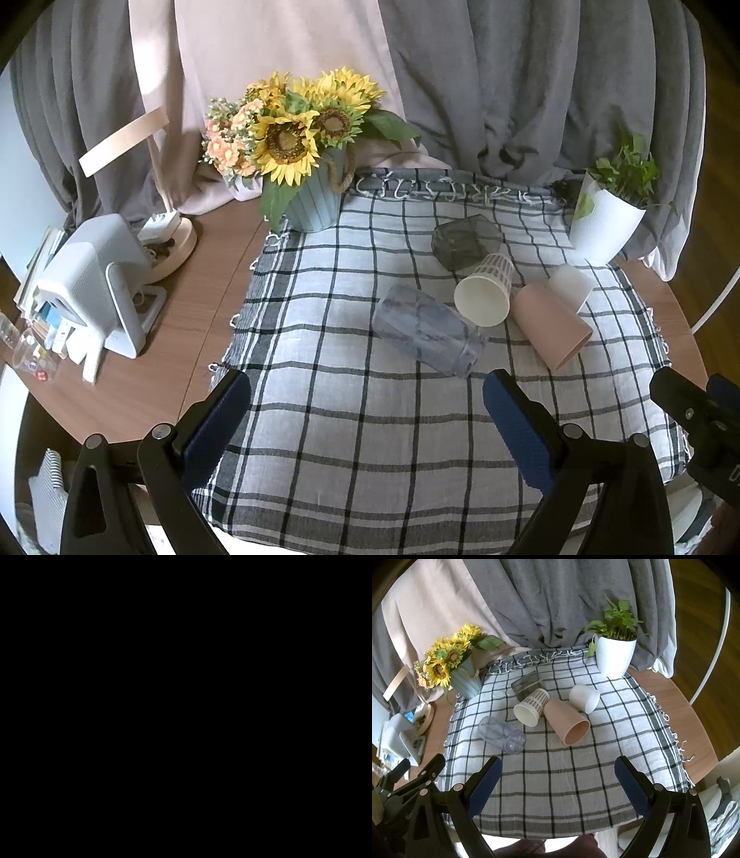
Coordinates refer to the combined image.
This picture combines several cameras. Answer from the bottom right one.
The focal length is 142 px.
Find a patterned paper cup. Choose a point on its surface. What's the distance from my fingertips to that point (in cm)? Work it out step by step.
Where the fingertips would meet: pixel (559, 756), depth ≈ 12.9 cm
Patterned paper cup: pixel (532, 707), depth ≈ 33.8 cm
Forward = object depth - fingertip depth = 33.8 - 12.9 = 20.9 cm
Right of the fingertips ≈ -6.3 cm
Down from the fingertips ≈ -5.9 cm
Total distance = sqrt(forward^2 + right^2 + down^2) = sqrt(20.9^2 + (-6.3)^2 + (-5.9)^2) = 22.6 cm
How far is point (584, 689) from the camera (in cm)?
35.5
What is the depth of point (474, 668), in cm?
43.2
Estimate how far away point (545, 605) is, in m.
0.39
